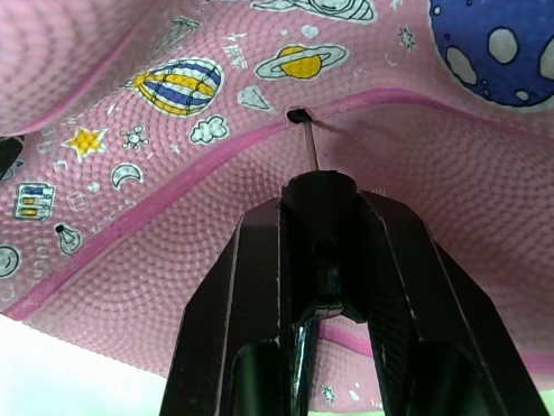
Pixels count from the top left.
depth from camera for pixel (395, 184)
(A) 105 millimetres
(B) 29 millimetres
(C) 55 millimetres
Answer:
A
Can you tell how far pixel (311, 64) is from the camera?
(A) 215 millimetres
(B) 934 millimetres
(C) 103 millimetres
(D) 448 millimetres
Answer:
C
Estimate depth: pixel (287, 271).
(A) 72 millimetres
(B) 36 millimetres
(C) 142 millimetres
(D) 18 millimetres
Answer:
A
Which is the far one, pixel (39, 234) or pixel (538, 341)?
(A) pixel (538, 341)
(B) pixel (39, 234)
Answer:
B
Pixel (39, 234) and pixel (395, 184): distance?
(A) 368 millimetres
(B) 44 millimetres
(C) 181 millimetres
(D) 89 millimetres
Answer:
D
Which of pixel (313, 389) and pixel (536, 194) is at the front, depth-wise?
(A) pixel (313, 389)
(B) pixel (536, 194)
Answer:
B
